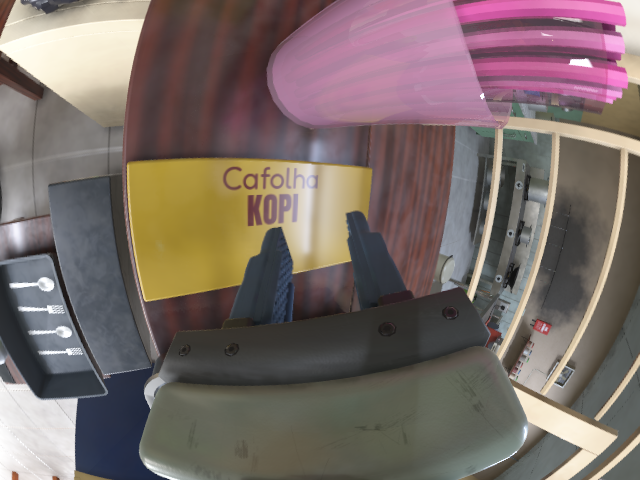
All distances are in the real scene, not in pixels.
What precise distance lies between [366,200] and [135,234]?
21.1 cm

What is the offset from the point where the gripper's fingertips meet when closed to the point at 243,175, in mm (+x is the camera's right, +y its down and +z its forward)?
(-54, -46, 14)

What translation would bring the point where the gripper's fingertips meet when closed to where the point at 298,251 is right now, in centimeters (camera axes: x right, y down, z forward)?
(-1.8, 1.1, 6.2)

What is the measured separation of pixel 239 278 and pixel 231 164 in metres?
0.089

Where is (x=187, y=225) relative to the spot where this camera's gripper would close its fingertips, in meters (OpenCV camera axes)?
(-0.090, -0.009, -0.001)

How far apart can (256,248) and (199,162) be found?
8.0 cm

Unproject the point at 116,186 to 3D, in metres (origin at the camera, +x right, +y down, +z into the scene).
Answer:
(-0.464, -0.122, 0.415)

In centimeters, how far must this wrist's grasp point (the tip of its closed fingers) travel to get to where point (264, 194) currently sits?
6.0

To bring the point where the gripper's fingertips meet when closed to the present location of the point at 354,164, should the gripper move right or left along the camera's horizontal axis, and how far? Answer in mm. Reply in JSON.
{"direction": "right", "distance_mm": 36}

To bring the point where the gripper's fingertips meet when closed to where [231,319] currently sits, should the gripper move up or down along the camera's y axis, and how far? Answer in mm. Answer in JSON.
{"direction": "down", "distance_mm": 31}

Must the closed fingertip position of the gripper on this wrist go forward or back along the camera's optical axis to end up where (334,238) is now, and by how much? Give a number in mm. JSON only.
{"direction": "forward", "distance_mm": 83}

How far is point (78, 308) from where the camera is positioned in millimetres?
351

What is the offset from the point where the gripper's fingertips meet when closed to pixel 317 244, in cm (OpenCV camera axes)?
(-0.1, 0.5, 7.2)

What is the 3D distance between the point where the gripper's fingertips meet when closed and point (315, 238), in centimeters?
6.9

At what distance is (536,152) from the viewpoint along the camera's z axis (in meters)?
2.363

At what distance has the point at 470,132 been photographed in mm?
2435

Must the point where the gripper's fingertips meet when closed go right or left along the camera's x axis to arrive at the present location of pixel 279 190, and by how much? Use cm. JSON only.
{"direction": "left", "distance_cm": 3.1}

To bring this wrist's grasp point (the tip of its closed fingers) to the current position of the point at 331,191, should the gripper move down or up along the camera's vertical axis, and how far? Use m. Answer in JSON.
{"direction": "up", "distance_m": 0.043}

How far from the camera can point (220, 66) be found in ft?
0.450

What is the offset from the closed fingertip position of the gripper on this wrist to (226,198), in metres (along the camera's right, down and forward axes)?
(-0.066, -0.029, 0.011)
